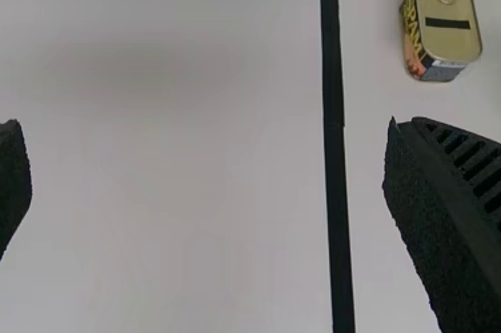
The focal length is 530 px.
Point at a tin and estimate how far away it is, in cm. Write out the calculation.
Position in the image: (437, 11)
Opposite edges: (404, 28), (476, 21)
Apparent size = sqrt((476 - 404)**2 + (28 - 21)**2) = 72 px
Actual size ~ 6.4 cm
Distance from the camera = focal length * actual size / apparent size = 530 * 6.4 / 72 = 47.1 cm
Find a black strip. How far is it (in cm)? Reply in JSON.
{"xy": [331, 40], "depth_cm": 51.2}
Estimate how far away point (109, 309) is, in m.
0.396
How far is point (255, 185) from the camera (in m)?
0.445
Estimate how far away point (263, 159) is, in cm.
45.6
